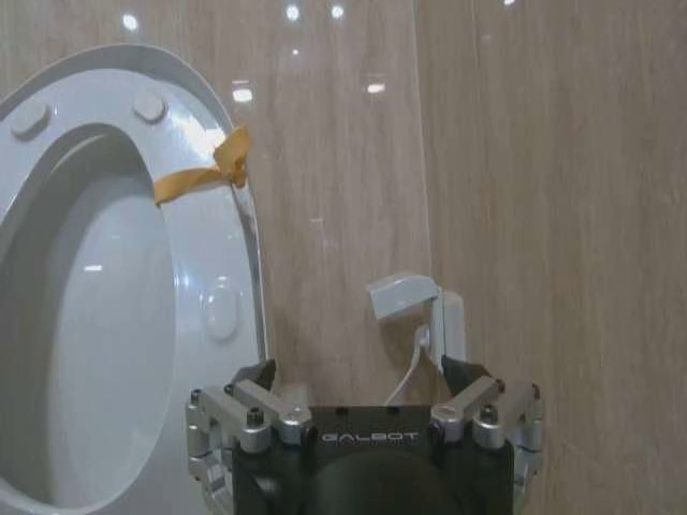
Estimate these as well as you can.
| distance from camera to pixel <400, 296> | 22.5 in |
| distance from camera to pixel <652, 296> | 10.4 in |
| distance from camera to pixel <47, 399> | 15.0 in |
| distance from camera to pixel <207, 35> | 27.6 in |
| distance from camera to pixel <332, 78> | 27.6 in |
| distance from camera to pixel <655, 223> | 10.2 in |
